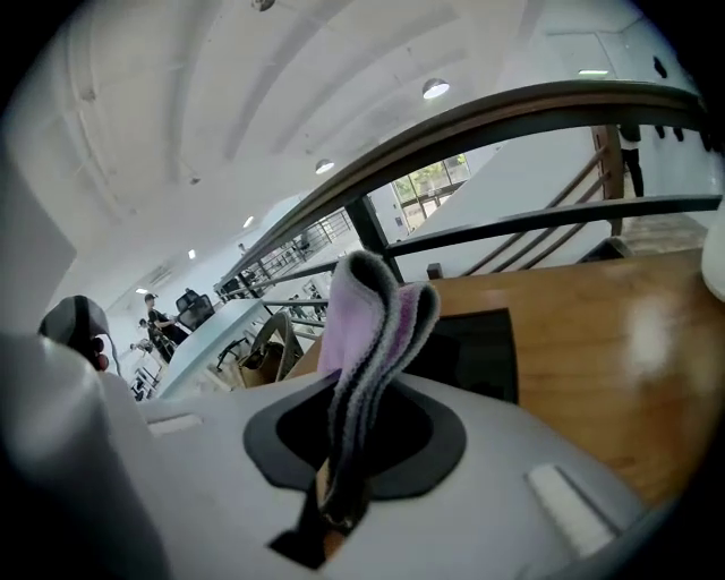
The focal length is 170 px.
<question>How far away from the viewer does the point at (237, 147) sit? Tell me briefly.</question>
<answer>About 3.31 m.</answer>
<question>Tell me which of the point at (214, 202) and the point at (497, 161) is more distant from the lens. Answer in a sentence.</question>
<answer>That's the point at (214, 202).</answer>
<question>Is the point at (412, 133) located more distant from the camera compared to the point at (250, 171)?</question>
<answer>No</answer>
<question>Between the point at (290, 176) and the point at (305, 215), which is further from where the shot was taken? Answer in a sentence.</question>
<answer>I think the point at (290, 176).</answer>
